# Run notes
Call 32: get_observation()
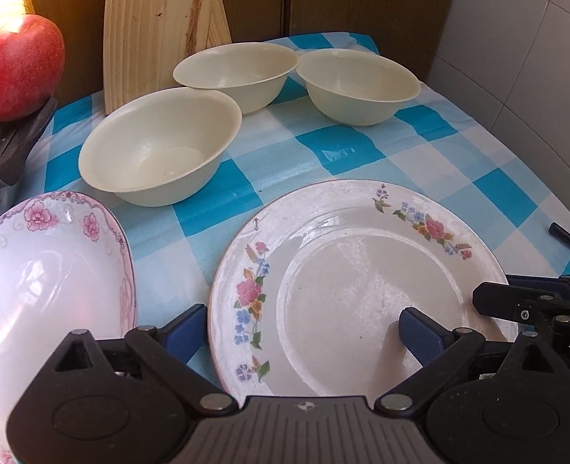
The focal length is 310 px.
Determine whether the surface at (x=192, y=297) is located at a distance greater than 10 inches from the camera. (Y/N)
N.
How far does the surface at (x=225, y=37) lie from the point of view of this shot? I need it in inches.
~11.0 inches.
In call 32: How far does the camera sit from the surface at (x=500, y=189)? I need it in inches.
~8.9 inches.
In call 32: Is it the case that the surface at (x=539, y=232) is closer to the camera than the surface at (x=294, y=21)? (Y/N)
Y.
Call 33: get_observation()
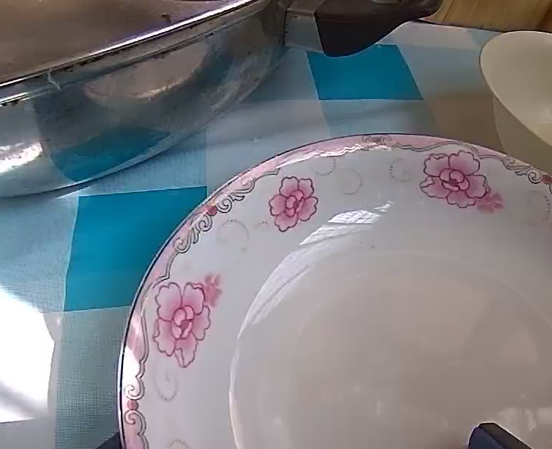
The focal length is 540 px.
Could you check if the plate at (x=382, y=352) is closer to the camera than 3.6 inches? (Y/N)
N.
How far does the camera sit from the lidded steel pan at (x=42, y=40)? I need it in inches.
~5.9 inches.
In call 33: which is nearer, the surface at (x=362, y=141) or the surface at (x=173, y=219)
The surface at (x=362, y=141).
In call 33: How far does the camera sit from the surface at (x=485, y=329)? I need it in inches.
~6.7 inches.
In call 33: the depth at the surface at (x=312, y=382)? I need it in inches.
~6.3 inches.
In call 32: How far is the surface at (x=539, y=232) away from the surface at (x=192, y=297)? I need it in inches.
~10.9 inches.
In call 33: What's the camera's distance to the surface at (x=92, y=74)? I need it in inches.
~6.0 inches.
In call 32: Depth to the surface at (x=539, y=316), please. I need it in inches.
~4.1 inches.
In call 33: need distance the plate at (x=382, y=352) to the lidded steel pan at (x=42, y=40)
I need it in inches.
~5.7 inches.
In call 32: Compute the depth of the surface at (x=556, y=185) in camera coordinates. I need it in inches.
~16.0 inches.
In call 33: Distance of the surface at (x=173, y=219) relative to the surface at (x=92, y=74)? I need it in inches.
~3.0 inches.
